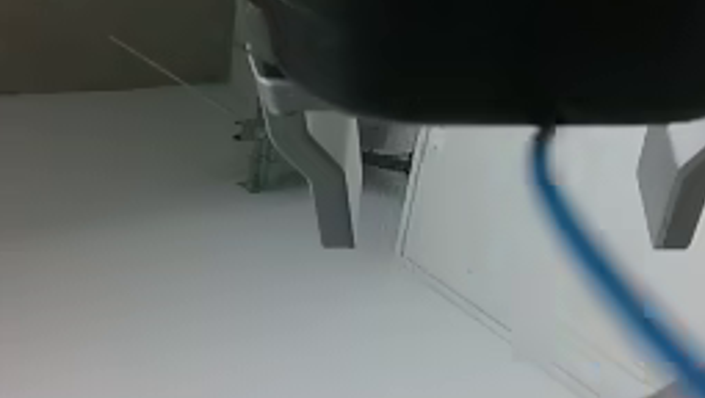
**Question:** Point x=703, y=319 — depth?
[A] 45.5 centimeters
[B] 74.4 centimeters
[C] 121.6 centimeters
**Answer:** C

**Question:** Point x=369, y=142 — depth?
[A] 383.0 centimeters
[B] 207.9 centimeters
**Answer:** B

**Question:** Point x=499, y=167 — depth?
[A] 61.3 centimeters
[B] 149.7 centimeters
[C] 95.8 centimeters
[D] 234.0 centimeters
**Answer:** B

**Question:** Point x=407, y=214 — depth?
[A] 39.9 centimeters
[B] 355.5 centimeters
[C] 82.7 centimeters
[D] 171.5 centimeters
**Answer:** D

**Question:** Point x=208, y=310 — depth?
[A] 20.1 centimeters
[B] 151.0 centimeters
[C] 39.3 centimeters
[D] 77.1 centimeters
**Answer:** B

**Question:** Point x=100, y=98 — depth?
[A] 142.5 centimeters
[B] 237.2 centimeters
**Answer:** B

